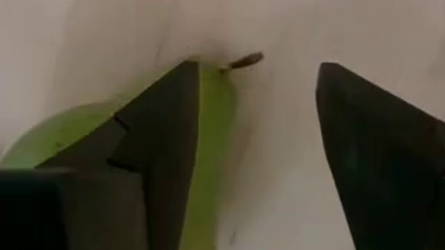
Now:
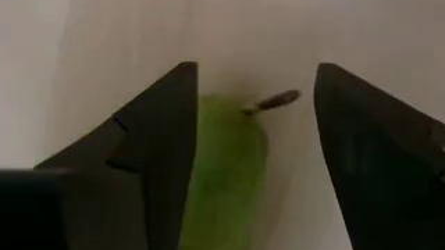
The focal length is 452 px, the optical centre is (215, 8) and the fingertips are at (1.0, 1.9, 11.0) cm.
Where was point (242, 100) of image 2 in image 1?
[217, 61]
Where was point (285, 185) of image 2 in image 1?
[249, 129]
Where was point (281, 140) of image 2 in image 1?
[247, 93]
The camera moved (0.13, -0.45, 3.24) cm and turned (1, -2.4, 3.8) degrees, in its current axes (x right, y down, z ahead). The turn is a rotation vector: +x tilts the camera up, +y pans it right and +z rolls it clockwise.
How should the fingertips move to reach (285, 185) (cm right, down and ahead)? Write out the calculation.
In image 1: (249, 129)
Lens distortion: small
Corrected for the turn = (249, 129) rotated by (-1, 2.4, -3.8) degrees = (277, 135)
Shift in y = 135 - 185 = -50 px
Pixels from centre = 135 - 8 = 127 px
Depth = (focal length × move down - pixels from centre × move ahead) / shift = (452 × (-0.45) - 127 × 3.24) / (-50) = (-203.4 - 411.48) / (-50) = -614.88 / (-50) = 12.3 cm
Right of the camera = (x - centre x) × depth / focal length = (285 - 215) × 12.3 / 452 = 1.9 cm
Down from the camera = (y - centre y) × depth / focal length = (185 - 8) × 12.3 / 452 = 4.8 cm
From the fingertips = (right, down, depth) - fingertips = (1.9, 4.8, 12.3) - (1.0, 1.9, 11.0) = (0.9, 2.9, 1.3) cm
If I closed now, would that point be between the fingertips? no
